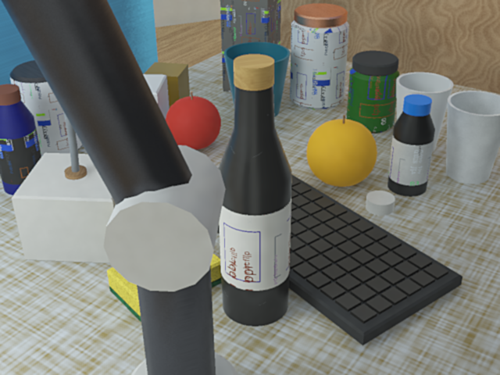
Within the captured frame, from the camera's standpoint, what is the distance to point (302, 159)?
85.0 centimetres

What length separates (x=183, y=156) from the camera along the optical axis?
0.41 m

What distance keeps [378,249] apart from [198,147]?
0.977 feet

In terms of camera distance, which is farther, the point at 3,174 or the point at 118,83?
the point at 3,174

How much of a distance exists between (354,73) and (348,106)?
49mm

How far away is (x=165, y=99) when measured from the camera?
912mm

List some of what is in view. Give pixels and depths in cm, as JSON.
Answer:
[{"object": "jar", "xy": [319, 55], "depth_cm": 93.3}]

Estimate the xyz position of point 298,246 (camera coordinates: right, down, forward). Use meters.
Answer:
(0.048, 0.058, 0.661)

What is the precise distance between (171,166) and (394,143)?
429mm

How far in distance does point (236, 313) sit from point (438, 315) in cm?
18.0

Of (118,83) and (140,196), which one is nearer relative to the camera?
(118,83)

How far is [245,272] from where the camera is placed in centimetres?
55.9

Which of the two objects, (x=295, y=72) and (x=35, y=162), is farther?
(x=295, y=72)

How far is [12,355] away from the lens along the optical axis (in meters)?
0.56

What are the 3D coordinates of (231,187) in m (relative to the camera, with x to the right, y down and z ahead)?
(-0.014, 0.000, 0.523)

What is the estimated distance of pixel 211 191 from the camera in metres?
0.41

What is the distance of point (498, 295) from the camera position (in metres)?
0.62

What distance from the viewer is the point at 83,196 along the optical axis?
0.63 meters
